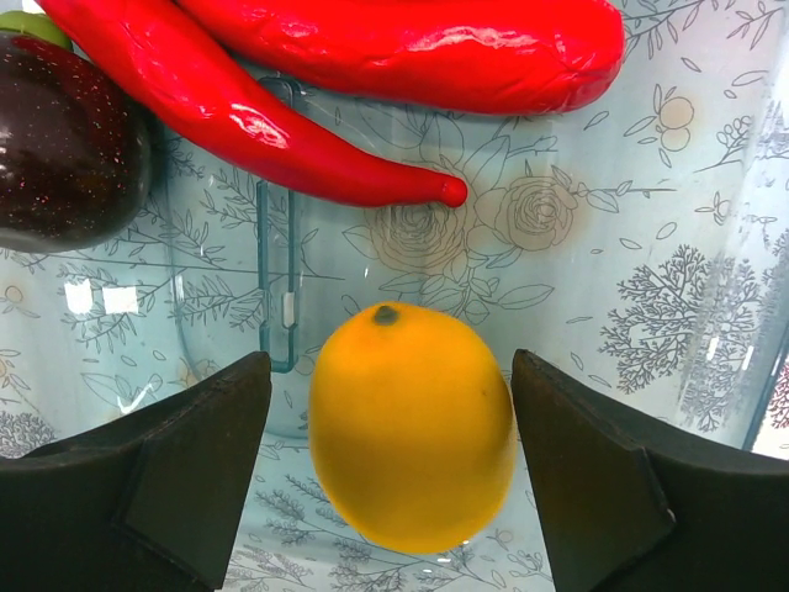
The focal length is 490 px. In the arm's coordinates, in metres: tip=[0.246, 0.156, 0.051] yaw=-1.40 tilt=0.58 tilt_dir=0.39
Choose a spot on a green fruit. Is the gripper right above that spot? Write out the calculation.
Green fruit: at (47, 27)
Going straight down, the gripper lands at: (390, 363)
Error right in the image ≈ -0.099 m
Error up in the image ≈ 0.096 m
Image right, in the arm's axes = (cos(yaw), sin(yaw)) = (cos(-1.40), sin(-1.40)) = (0.170, -0.985)
Image up, in the arm's axes = (-sin(yaw), cos(yaw)) = (0.985, 0.170)
Move = error right * image right + error up * image up = -0.099 * (0.170, -0.985) + 0.096 * (0.985, 0.170) = (0.078, 0.114) m
Goal = tip + move = (0.246, 0.156) + (0.078, 0.114) = (0.324, 0.270) m
Length of the move = sqrt(0.078^2 + 0.114^2) = 0.138 m
Lined up (within 0.02 m)? 0.138 >= 0.02, so no
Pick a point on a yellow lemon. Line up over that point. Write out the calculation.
Yellow lemon: at (412, 428)
Going straight down, the gripper lands at: (390, 363)
Error right in the image ≈ 0.009 m
Error up in the image ≈ -0.007 m
Image right, in the arm's axes = (cos(yaw), sin(yaw)) = (cos(-1.40), sin(-1.40)) = (0.170, -0.985)
Image up, in the arm's axes = (-sin(yaw), cos(yaw)) = (0.985, 0.170)
Move = error right * image right + error up * image up = 0.009 * (0.170, -0.985) + (-0.007) * (0.985, 0.170) = (-0.005, -0.010) m
Goal = tip + move = (0.246, 0.156) + (-0.005, -0.010) = (0.241, 0.146) m
Length of the move = sqrt((-0.005)^2 + (-0.010)^2) = 0.011 m
Lined up before moving (within 0.02 m)? 0.011 < 0.02, so yes
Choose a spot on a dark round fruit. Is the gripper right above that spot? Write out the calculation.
Dark round fruit: at (75, 144)
Going straight down, the gripper lands at: (390, 363)
Error right in the image ≈ -0.085 m
Error up in the image ≈ 0.064 m
Image right, in the arm's axes = (cos(yaw), sin(yaw)) = (cos(-1.40), sin(-1.40)) = (0.170, -0.985)
Image up, in the arm's axes = (-sin(yaw), cos(yaw)) = (0.985, 0.170)
Move = error right * image right + error up * image up = -0.085 * (0.170, -0.985) + 0.064 * (0.985, 0.170) = (0.049, 0.095) m
Goal = tip + move = (0.246, 0.156) + (0.049, 0.095) = (0.295, 0.251) m
Length of the move = sqrt(0.049^2 + 0.095^2) = 0.107 m
Lined up (within 0.02 m)? 0.107 >= 0.02, so no
